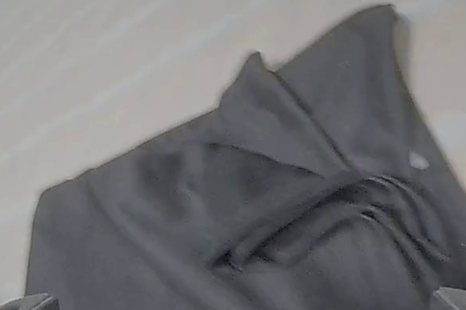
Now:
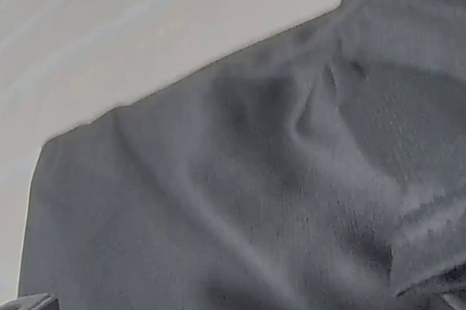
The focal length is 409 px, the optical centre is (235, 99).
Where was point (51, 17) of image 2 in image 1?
[41, 97]
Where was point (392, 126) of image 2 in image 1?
[226, 182]
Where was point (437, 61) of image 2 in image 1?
[254, 144]
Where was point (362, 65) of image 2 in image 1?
[218, 145]
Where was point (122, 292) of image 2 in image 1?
[89, 284]
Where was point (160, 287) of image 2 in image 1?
[110, 278]
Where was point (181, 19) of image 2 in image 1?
[130, 108]
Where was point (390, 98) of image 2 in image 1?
[228, 166]
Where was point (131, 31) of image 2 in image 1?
[98, 115]
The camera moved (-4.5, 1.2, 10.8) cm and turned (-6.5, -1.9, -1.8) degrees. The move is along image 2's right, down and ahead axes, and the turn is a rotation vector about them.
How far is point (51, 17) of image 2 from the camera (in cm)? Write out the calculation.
In image 1: (41, 97)
Lens distortion: too large to triangulate
Depth by eye ≈ 33.1 cm
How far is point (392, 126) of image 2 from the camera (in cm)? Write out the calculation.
In image 1: (226, 182)
Lens distortion: too large to triangulate
Depth by eye ≈ 11.7 cm
